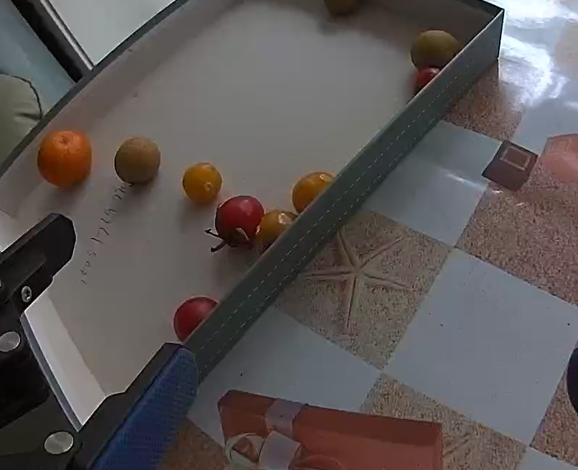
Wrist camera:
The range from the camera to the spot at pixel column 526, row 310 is 6.3 inches.
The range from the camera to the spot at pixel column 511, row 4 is 9.5 inches.
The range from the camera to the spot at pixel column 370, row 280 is 7.3 inches.
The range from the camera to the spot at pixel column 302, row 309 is 7.5 inches.
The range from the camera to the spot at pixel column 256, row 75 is 10.5 inches.
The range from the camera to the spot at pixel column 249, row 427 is 6.8 inches.
